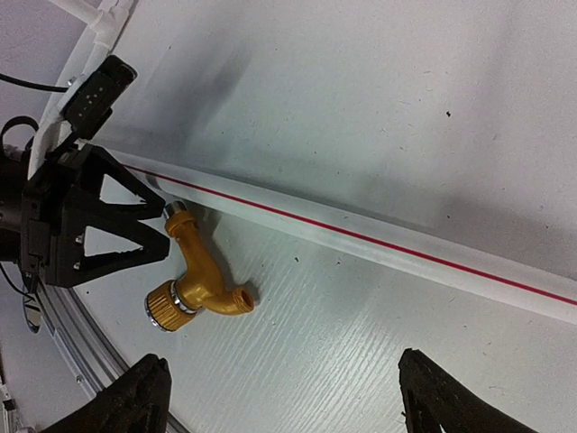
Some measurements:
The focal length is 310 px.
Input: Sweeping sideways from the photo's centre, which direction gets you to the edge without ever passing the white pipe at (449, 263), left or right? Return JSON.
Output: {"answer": "left"}
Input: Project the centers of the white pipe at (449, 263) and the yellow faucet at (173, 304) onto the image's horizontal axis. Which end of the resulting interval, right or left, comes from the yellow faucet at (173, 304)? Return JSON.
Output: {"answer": "left"}
